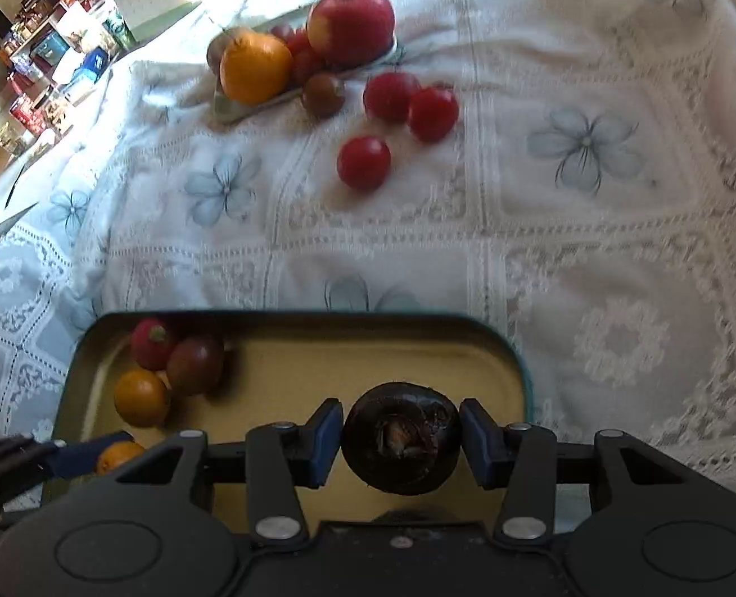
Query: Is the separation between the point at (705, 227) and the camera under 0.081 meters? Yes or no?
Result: no
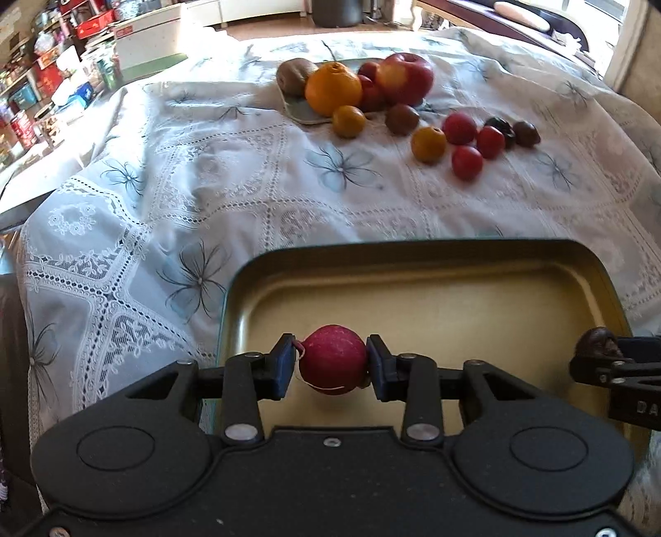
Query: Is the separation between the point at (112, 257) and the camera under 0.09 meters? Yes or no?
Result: no
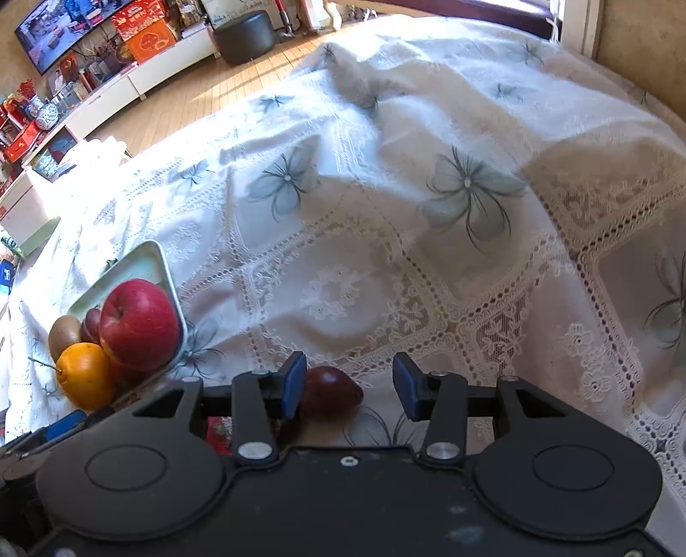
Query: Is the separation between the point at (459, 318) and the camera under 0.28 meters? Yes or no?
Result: yes
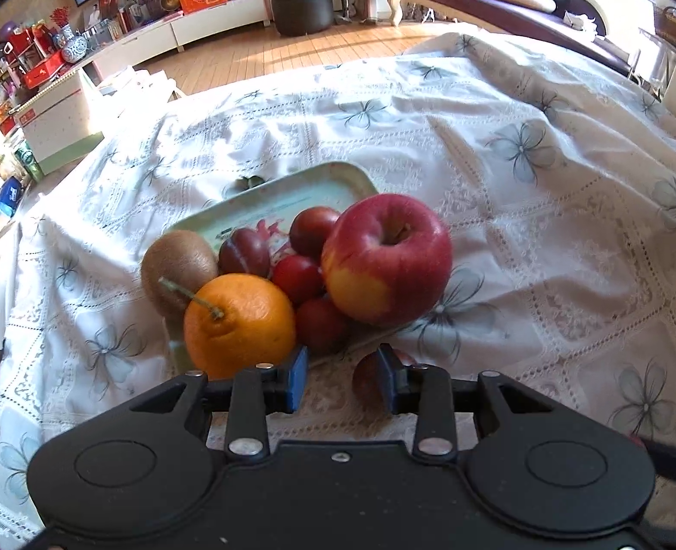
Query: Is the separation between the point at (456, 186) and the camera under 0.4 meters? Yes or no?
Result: yes
